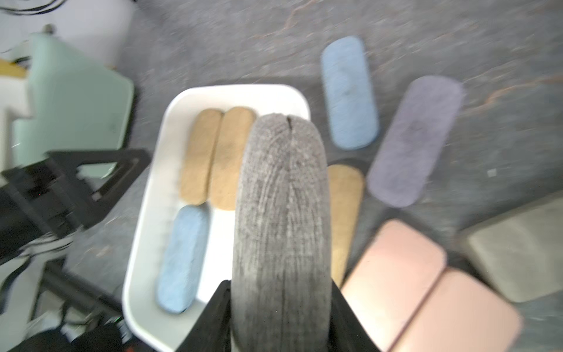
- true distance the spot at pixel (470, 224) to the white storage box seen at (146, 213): 17.7 in
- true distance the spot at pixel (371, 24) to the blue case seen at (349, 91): 5.4 in
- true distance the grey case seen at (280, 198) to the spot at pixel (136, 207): 18.6 in
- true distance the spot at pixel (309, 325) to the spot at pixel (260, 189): 1.8 in
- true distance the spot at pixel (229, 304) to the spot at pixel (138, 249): 12.2 in
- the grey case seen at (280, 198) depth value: 2.7 in
